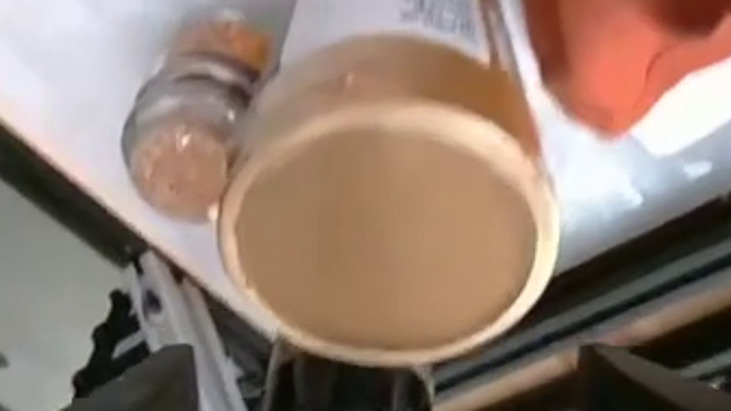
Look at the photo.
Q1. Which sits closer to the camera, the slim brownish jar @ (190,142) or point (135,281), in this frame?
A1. the slim brownish jar @ (190,142)

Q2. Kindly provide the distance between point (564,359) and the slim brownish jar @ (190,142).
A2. 0.181 metres

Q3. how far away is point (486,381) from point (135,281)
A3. 0.149 metres

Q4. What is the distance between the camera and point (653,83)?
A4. 0.199 metres

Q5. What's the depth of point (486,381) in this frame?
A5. 0.289 metres

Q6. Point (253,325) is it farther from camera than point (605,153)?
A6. yep

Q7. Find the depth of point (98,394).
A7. 0.084 metres

